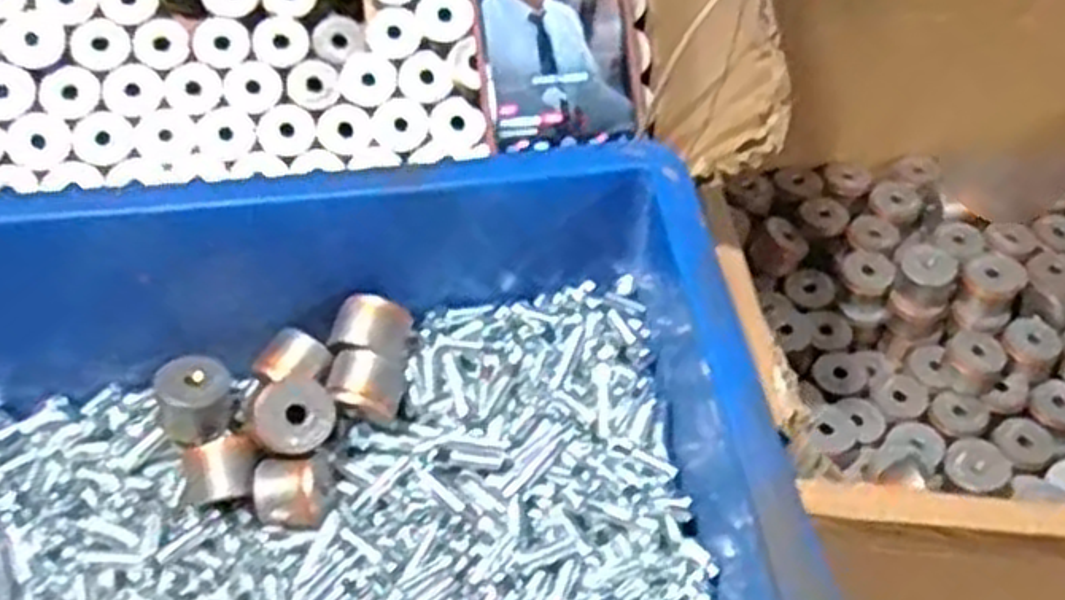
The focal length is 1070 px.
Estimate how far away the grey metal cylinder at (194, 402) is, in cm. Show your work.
Opposite edges: (192, 355), (192, 447)
True span ≈ 3.6 cm
Span in pixels = 447 - 355 = 92 px
Distance from the camera = focal length * true span / span in pixels = 1070 * 3.6 / 92 = 41.9 cm
